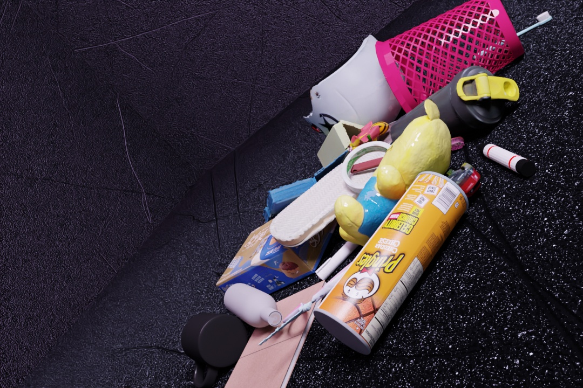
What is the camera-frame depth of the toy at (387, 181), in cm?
69.1
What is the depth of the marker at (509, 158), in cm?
64.4
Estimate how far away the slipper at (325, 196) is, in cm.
82.5
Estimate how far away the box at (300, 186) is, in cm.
99.2
